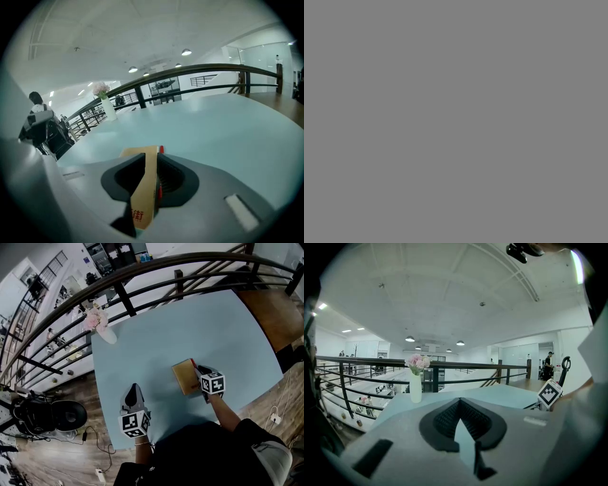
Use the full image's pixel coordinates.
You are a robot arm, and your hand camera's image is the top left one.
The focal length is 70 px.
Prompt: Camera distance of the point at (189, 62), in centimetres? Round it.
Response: It's roughly 452 centimetres from the lens.

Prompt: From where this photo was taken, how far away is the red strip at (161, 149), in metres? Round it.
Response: Looks like 0.18 metres.

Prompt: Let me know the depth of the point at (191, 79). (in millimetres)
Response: It's about 6036 millimetres away.

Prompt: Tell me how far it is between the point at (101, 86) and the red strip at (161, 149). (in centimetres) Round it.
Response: 51 centimetres or so.

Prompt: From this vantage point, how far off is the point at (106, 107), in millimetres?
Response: Close to 503 millimetres.

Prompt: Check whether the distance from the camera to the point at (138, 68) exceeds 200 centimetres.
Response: yes

